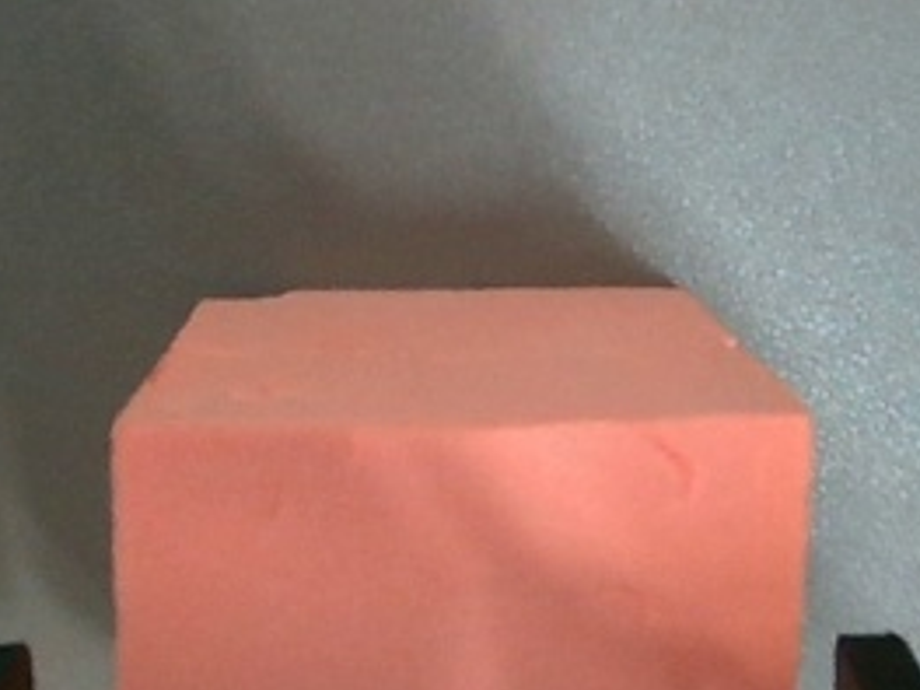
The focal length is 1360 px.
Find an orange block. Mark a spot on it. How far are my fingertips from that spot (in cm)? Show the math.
Where the fingertips would meet: pixel (440, 656), depth ≈ 16.4 cm
Orange block: pixel (463, 551), depth ≈ 11.4 cm
Forward = object depth − fingertip depth = 11.4 − 16.4 = -5.0 cm
Right of the fingertips ≈ 0.5 cm
Down from the fingertips ≈ -2.7 cm
Straight-line distance = √(forward² + right² + down²) = √((-5.0)² + 0.5² + (-2.7)²) = 5.7 cm
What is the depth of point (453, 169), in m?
0.172
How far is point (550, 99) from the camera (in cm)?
17.2
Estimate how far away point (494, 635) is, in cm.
11.5
